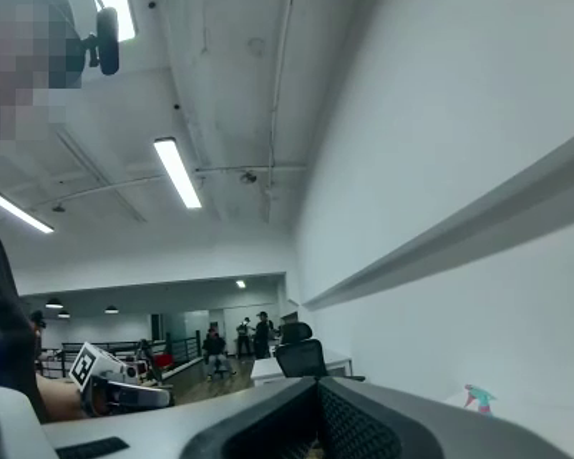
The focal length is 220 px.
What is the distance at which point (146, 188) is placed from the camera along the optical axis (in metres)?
3.091

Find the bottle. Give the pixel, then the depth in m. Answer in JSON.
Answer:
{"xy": [480, 396], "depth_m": 0.297}

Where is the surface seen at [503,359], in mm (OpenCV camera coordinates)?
(733, 410, 427)

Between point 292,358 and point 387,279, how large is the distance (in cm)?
95.8

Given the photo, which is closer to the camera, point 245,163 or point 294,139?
point 294,139

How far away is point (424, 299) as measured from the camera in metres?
0.881

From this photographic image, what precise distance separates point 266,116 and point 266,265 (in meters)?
2.254

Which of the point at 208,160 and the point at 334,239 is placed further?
the point at 208,160

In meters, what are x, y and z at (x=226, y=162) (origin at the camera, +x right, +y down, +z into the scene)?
(-0.758, -0.856, 2.745)

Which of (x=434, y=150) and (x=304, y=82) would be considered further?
(x=304, y=82)

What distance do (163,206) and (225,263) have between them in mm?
1459

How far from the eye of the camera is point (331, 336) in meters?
2.289

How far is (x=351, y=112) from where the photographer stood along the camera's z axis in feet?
4.417

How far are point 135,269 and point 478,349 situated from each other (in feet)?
14.773

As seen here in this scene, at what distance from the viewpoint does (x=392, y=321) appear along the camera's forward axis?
3.711 feet

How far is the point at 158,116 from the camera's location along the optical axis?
214.1 centimetres

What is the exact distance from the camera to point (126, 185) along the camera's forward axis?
2.445 metres

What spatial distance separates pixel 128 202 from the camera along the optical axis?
3.275m
